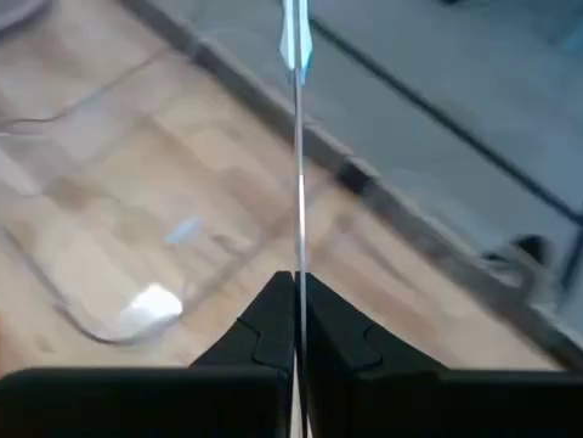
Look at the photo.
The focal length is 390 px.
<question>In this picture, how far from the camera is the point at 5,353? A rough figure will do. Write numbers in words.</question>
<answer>Twenty-seven centimetres.</answer>
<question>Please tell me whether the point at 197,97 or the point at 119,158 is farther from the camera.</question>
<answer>The point at 197,97.</answer>
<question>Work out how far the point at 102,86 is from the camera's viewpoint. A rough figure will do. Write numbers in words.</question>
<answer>Forty centimetres.</answer>
